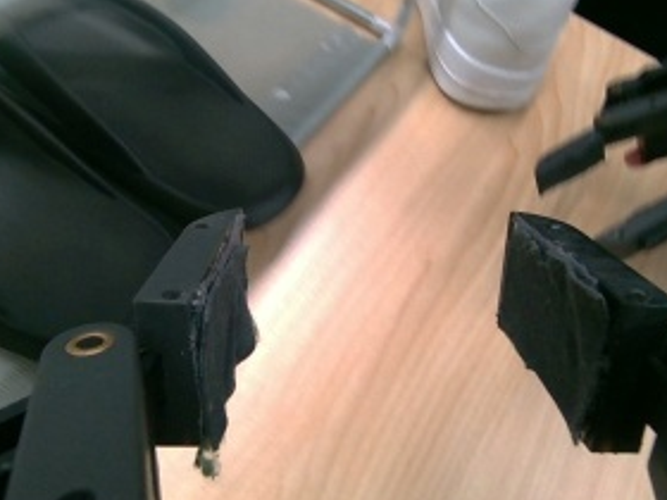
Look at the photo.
Input: Camera distance of pixel 437,396?
Output: That's 286 mm.
Input: Camera distance of pixel 482,363?
Output: That's 301 mm.
Input: Camera distance of pixel 630,348?
Output: That's 73 mm.
Input: Camera distance of pixel 639,241?
Output: That's 245 mm.
Input: Camera distance of pixel 451,391?
Output: That's 289 mm.
Input: Camera distance of pixel 425,398?
Output: That's 284 mm.
Input: If you measured straight from pixel 353,246 to pixel 639,241 with a ruler, what would you get?
Output: It's about 153 mm.
